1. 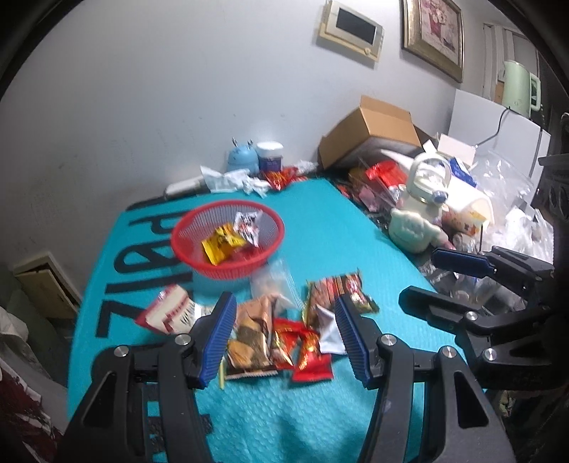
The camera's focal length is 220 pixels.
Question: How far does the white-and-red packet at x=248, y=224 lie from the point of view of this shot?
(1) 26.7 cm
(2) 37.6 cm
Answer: 2

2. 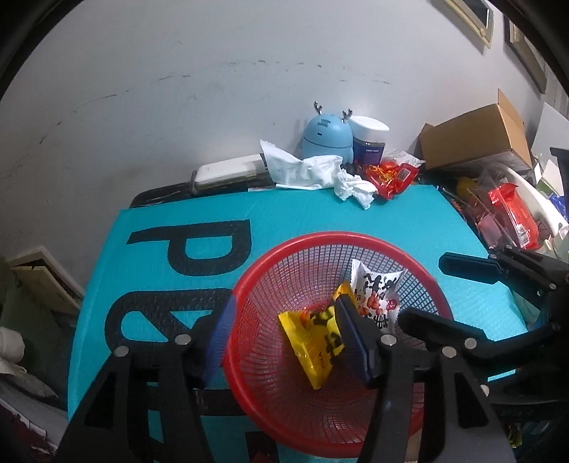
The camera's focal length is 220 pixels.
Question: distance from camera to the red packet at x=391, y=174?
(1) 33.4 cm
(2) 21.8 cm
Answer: 1

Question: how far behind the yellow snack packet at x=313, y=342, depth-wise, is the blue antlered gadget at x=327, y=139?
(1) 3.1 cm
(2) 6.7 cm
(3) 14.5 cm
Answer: 3

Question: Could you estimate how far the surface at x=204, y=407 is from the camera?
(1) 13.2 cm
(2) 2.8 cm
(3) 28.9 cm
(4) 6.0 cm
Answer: 1

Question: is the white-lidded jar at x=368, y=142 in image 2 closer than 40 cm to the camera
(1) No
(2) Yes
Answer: 2

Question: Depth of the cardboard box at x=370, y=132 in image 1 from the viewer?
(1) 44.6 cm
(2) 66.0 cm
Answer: 1

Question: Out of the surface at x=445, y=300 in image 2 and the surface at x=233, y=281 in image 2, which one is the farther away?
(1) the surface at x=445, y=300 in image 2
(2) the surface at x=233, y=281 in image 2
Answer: 2

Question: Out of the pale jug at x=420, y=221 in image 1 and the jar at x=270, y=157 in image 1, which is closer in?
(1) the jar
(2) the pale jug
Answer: 2

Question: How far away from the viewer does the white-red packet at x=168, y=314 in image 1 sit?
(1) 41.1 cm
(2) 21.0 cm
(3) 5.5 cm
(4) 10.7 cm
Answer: 2

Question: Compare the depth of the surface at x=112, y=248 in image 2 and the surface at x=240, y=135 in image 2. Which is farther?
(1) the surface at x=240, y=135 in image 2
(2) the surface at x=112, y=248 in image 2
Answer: 1

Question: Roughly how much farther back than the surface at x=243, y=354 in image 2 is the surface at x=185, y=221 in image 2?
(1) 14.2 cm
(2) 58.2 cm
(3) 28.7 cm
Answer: 1

